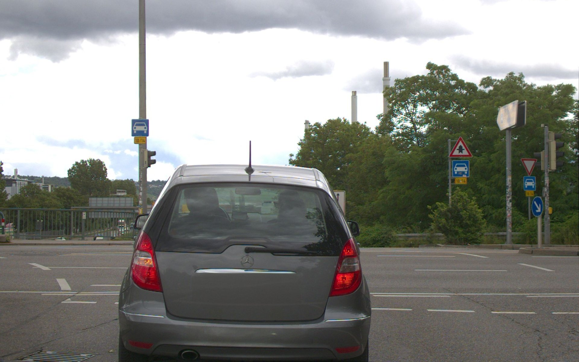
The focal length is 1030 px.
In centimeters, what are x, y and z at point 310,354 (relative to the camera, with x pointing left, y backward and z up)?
(-14, -649, -110)

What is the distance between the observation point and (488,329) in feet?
34.1

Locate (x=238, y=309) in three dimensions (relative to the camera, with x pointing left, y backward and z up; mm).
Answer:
(312, -6545, -834)

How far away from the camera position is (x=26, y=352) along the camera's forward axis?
8595 mm

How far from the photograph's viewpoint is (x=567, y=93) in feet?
166

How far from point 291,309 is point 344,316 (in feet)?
1.13

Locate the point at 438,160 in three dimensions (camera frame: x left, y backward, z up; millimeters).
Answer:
(-7551, -51613, 817)

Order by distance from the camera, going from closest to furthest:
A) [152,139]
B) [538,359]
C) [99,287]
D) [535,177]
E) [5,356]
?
[5,356] → [538,359] → [99,287] → [152,139] → [535,177]

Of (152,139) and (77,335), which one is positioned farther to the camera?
(152,139)

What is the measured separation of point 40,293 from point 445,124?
42461 mm

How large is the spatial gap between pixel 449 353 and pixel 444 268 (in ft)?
27.6

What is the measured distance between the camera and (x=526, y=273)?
16569mm

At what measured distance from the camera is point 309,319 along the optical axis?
257 inches

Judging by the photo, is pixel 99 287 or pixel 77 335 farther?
pixel 99 287

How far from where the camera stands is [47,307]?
1121 centimetres

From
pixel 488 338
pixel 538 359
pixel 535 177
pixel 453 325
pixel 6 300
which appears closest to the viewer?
pixel 538 359

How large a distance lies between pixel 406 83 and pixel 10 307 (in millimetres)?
59298

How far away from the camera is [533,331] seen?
34.6ft

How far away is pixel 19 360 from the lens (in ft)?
26.7

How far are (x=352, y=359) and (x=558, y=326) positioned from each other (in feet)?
16.3

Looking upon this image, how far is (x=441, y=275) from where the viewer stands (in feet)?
52.9

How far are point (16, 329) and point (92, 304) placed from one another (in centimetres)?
179

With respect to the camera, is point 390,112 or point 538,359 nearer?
point 538,359
